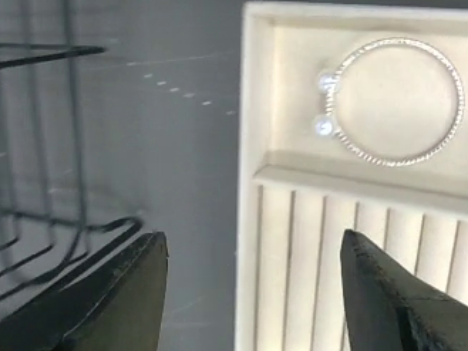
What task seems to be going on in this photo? Possibly sorting or storing jewelry
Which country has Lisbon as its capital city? Lisbon is the capital city of Portugal.
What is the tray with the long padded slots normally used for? Holding and displaying jewelry
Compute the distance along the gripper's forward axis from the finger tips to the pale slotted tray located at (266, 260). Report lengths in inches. 2.7 inches
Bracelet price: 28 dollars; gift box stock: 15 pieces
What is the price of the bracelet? 28 dollars
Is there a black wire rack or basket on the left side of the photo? Yes, part of a black wire rack or basket is visible on the left.
